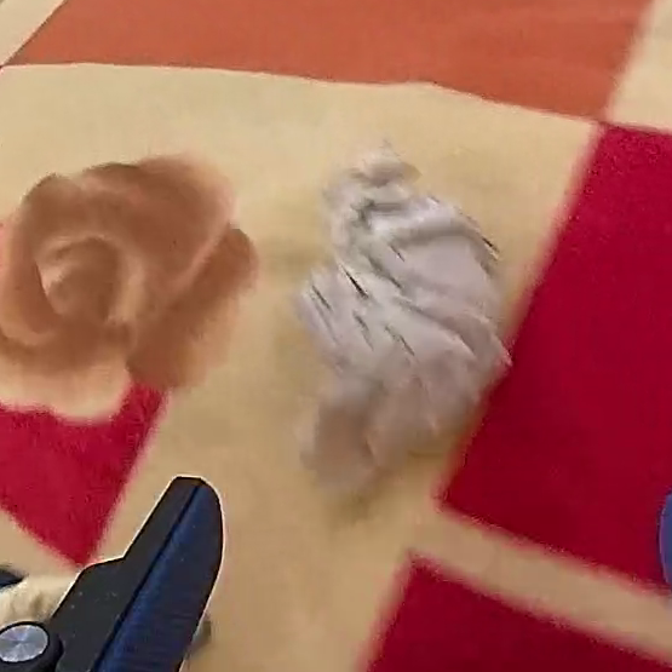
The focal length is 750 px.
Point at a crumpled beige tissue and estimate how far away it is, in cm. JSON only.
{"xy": [401, 325], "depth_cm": 15.0}
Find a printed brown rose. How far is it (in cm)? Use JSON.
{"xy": [122, 276], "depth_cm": 22.7}
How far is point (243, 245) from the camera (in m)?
0.218
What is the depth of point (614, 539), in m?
0.144
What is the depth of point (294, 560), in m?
0.158
